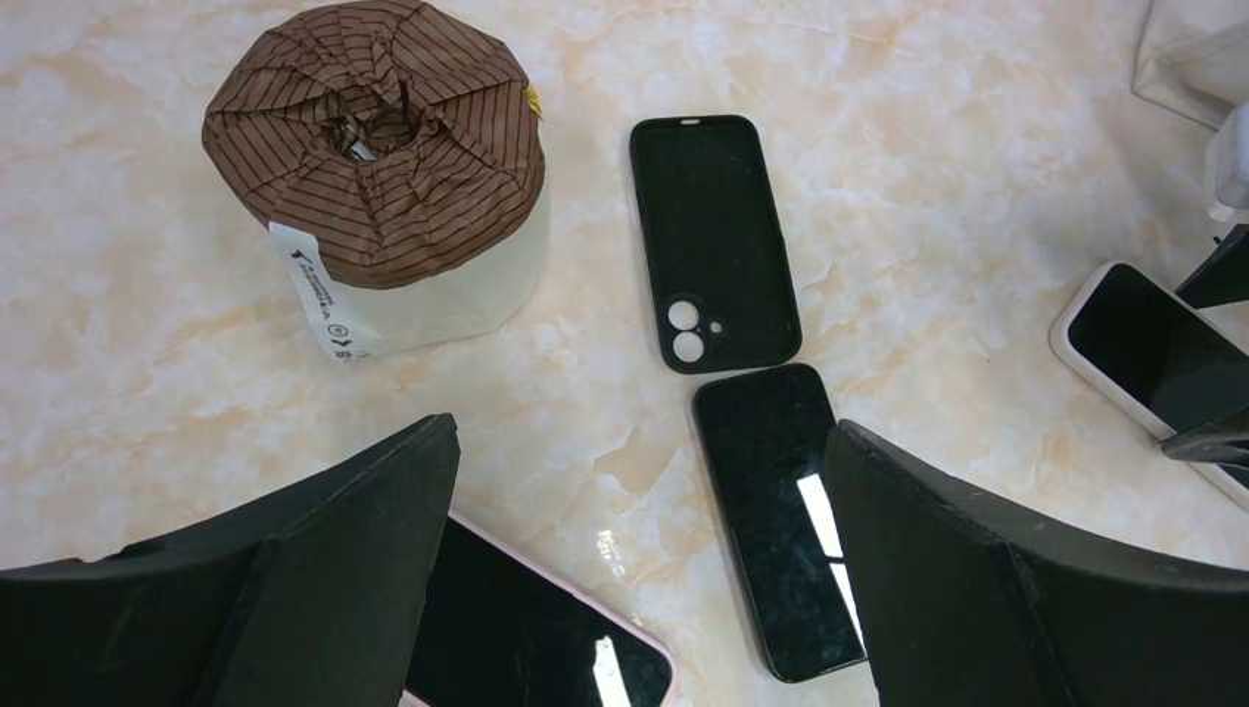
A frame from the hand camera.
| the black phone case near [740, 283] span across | 3.1 inches |
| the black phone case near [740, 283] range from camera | 13.8 inches |
